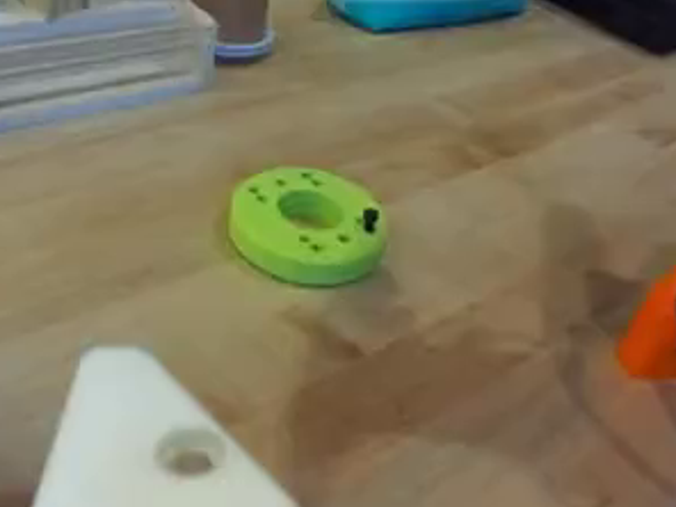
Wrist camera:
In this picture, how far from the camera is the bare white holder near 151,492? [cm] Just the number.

10.8

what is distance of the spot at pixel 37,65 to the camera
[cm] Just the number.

50.6

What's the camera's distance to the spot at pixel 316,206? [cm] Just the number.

48.0

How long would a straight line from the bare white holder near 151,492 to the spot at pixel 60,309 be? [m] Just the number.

0.299

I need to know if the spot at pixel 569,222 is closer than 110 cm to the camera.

yep

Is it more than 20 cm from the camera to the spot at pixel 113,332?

yep

